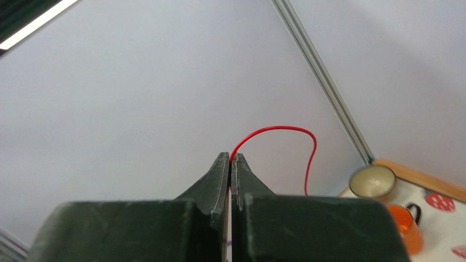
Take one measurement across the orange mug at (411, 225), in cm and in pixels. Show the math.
Real span ≈ 9.8 cm
Edge pixels: (403, 207), (421, 247)
Apparent span = √((421 - 403)² + (247 - 207)²) = 44 px
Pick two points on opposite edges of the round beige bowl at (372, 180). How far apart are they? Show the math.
Real span ≈ 12.3 cm
Edge pixels: (351, 177), (394, 186)
Apparent span = √((394 - 351)² + (186 - 177)²) = 44 px
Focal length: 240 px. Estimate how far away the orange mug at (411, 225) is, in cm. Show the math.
Depth = focal length · real span / apparent span = 240 · 9.8 / 44 = 53.5 cm
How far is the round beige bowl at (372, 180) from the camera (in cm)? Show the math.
Depth = focal length · real span / apparent span = 240 · 12.3 / 44 = 67.1 cm
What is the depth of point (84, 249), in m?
0.030
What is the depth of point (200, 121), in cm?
71.4
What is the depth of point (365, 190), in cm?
70.9
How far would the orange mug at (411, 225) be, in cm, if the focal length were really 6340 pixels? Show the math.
Depth = focal length · real span / apparent span = 6340 · 9.8 / 44 = 1412.1 cm
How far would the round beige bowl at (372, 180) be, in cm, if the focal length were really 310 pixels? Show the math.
Depth = focal length · real span / apparent span = 310 · 12.3 / 44 = 86.7 cm
